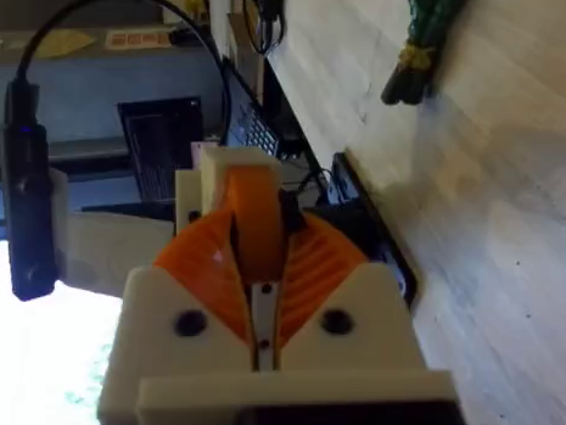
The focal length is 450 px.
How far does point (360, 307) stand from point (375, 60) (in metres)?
0.342

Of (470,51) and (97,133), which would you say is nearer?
(470,51)

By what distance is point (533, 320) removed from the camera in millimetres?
276

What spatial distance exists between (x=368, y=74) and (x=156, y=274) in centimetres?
36.2

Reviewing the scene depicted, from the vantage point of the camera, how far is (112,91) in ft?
10.273

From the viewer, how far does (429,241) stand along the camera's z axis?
379 mm

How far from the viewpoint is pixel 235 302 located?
0.153 metres

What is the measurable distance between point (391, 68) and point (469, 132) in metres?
0.124

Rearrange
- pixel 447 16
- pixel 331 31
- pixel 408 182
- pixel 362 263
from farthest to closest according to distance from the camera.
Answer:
pixel 331 31 > pixel 408 182 > pixel 447 16 > pixel 362 263

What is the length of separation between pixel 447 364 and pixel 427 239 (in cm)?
10.2

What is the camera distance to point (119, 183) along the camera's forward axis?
3.411 m

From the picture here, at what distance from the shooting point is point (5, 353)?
103.59 inches

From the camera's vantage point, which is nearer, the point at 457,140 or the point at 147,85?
the point at 457,140

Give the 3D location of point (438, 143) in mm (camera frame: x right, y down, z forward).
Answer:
(120, -54, 351)

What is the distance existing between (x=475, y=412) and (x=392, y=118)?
0.822 ft

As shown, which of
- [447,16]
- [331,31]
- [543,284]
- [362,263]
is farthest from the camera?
[331,31]

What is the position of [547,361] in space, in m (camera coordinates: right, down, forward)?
(0.153, 0.087, 0.270)

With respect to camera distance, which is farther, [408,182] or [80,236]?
[408,182]

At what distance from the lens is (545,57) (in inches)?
9.80

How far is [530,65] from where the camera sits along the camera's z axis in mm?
259

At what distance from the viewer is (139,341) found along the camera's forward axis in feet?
0.438

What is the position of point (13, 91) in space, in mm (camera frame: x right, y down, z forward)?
(-169, -76, 269)

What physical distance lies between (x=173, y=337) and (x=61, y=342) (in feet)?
9.971
